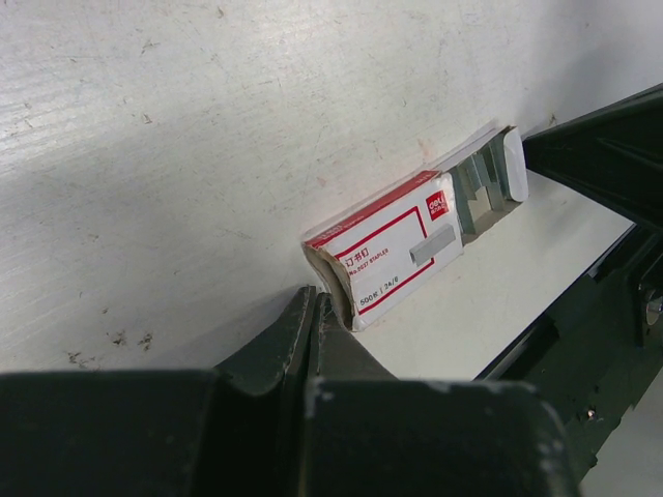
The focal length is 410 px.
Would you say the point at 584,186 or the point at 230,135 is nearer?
the point at 230,135

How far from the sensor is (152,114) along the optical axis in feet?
0.38

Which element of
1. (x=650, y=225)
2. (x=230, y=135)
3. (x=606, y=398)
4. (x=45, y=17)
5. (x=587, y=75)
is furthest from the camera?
(x=606, y=398)

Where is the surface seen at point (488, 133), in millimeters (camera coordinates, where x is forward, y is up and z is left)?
(195, 58, -77)

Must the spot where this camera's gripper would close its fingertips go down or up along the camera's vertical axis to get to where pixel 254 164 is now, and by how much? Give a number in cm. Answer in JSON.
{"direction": "up", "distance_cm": 4.6}

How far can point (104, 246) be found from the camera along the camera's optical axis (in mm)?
113

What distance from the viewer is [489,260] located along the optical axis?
210 millimetres

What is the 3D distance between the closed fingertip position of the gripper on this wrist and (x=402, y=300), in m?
0.05

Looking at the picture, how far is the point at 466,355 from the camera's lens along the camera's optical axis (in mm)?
211

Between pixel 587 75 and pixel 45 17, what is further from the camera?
pixel 587 75

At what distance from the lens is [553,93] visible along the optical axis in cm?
22.1

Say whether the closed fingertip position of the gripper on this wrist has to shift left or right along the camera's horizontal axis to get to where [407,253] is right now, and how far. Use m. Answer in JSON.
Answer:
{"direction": "right", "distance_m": 0.036}

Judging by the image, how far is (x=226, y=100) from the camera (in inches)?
4.96

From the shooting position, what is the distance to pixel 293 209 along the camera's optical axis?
144 millimetres

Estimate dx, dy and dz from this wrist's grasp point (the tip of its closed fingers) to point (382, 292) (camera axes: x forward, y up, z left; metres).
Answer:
(0.008, 0.002, -0.026)

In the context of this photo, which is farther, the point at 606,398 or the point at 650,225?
the point at 606,398

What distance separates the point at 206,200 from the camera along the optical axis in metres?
0.13

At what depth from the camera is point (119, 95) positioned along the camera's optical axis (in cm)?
11.0

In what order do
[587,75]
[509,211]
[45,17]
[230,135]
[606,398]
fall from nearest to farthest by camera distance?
[45,17]
[230,135]
[509,211]
[587,75]
[606,398]

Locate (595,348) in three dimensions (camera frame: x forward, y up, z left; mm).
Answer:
(292, -69, -193)

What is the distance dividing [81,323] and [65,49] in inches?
2.85

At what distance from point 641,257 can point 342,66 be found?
0.30m

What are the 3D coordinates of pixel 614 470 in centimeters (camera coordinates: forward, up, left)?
(36.7, -19.8, -26.1)

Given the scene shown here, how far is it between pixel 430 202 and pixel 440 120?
0.04 m

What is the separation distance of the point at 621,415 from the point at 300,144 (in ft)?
1.17

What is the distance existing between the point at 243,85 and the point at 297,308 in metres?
0.07
